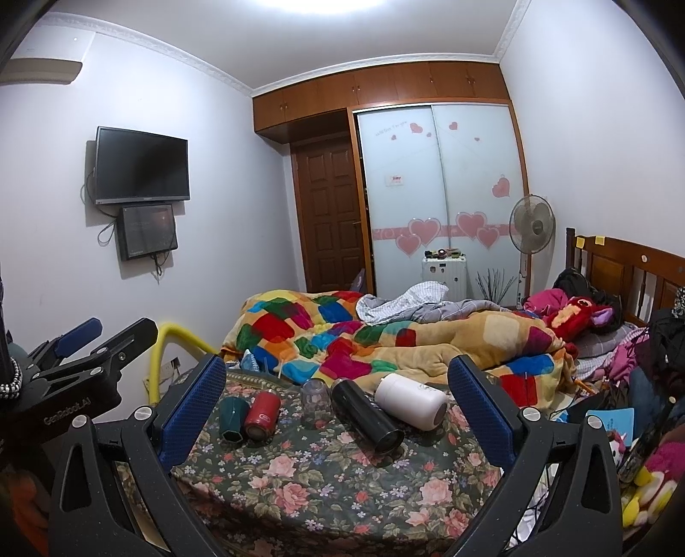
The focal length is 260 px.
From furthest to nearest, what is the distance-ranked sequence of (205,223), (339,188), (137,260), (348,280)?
(348,280)
(339,188)
(205,223)
(137,260)

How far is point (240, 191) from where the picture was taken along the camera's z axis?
2213 millimetres

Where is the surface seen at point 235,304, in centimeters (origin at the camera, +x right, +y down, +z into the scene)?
(-83.0, 17.7, 212.7)

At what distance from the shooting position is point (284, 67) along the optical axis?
1.848m

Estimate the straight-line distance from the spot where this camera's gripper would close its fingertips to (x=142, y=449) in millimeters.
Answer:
98

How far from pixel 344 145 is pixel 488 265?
6.656 ft

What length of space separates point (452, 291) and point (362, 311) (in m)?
0.989

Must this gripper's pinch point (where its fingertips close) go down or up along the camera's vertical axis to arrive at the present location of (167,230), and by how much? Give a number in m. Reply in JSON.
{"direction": "up", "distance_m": 0.356}

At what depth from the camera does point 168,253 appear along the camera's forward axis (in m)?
1.450

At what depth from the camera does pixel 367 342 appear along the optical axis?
39.69 inches

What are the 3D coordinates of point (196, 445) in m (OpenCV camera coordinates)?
(-0.302, 0.355, 0.443)

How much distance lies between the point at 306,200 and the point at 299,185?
21.3 cm

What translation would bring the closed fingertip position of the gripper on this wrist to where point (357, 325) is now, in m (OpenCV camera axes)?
(0.100, 0.143, 0.994)

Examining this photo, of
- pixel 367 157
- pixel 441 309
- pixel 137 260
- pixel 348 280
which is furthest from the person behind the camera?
pixel 348 280

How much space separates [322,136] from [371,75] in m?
1.058

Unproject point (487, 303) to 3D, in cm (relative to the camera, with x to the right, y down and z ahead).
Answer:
(61.1, 8.2, 92.4)

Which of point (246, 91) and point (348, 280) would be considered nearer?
point (246, 91)

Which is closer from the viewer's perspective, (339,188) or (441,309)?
(441,309)

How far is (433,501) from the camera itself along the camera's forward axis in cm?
28.0

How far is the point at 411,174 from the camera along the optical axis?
210.6 centimetres

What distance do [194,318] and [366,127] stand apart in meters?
2.141

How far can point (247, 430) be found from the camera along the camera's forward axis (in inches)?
17.98

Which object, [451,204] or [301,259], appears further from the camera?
[301,259]

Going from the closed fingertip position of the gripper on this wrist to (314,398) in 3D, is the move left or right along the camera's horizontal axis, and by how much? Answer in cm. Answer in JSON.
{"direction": "left", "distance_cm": 4.1}

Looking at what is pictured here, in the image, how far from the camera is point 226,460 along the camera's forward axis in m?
0.408

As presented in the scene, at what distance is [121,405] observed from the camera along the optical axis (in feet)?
3.220

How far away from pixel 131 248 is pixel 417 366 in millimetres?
1450
